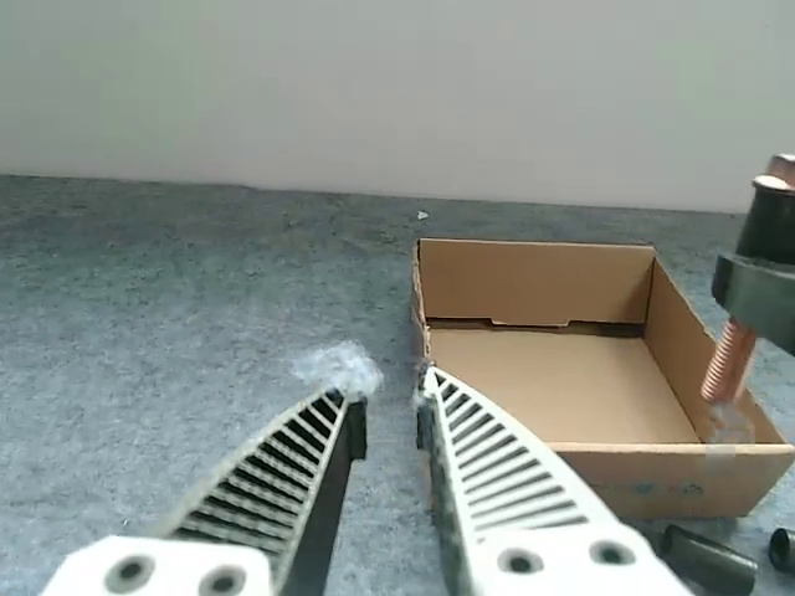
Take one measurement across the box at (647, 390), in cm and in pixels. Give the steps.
Real size ≈ 19.8 cm
Opposite edges: (457, 239), (769, 488)
Size in pixels = √((769 - 457)² + (488 - 239)²) = 399 px
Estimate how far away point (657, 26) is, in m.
0.416
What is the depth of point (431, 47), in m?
0.420
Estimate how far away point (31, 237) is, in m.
0.400
